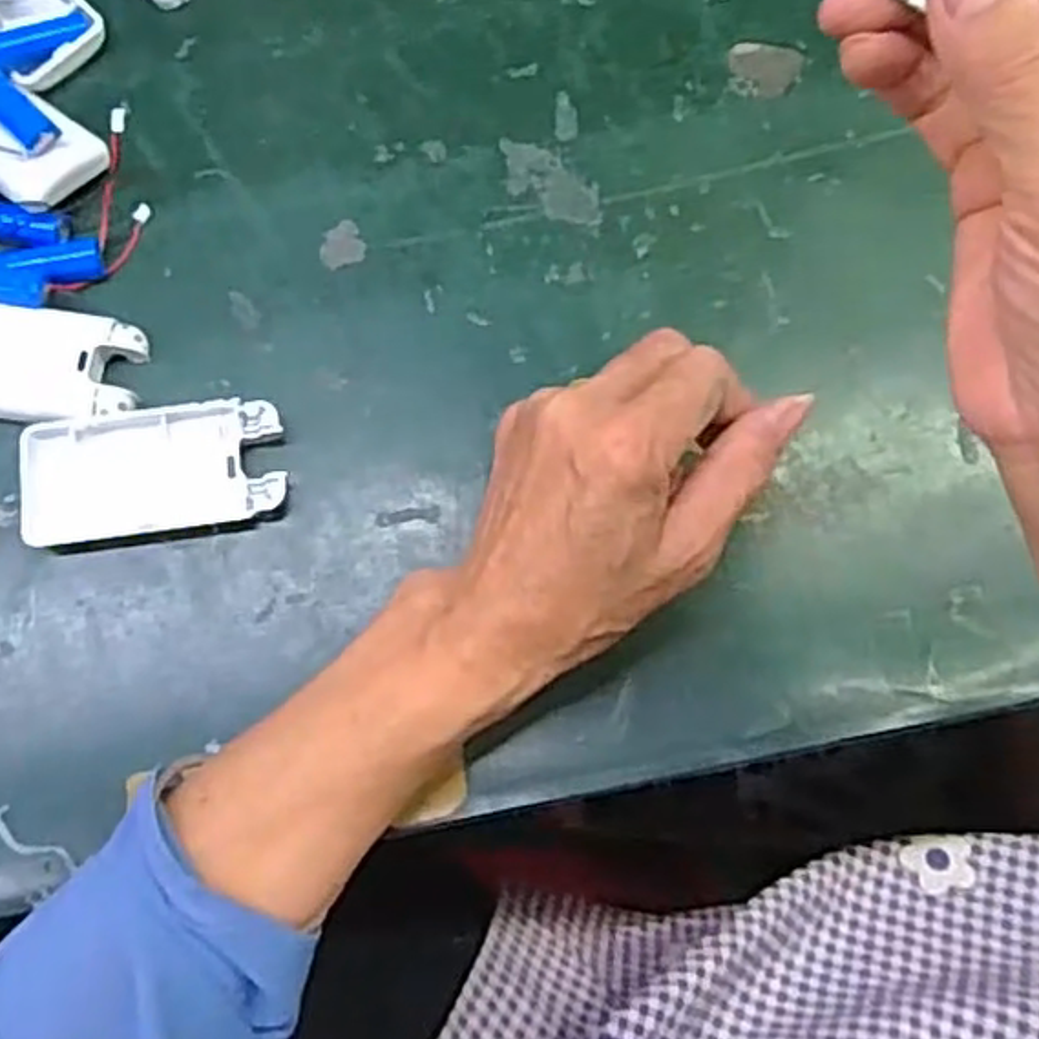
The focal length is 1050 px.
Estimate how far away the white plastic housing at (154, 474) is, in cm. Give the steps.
Edges: (20, 508), (287, 474)
True size: about 9.9 cm
Apparent size = sqrt((287 - 20)^2 + (508 - 474)^2) = 269 px
Depth = focal length * true size / apparent size = 1050 * 9.9 / 269 = 38.6 cm
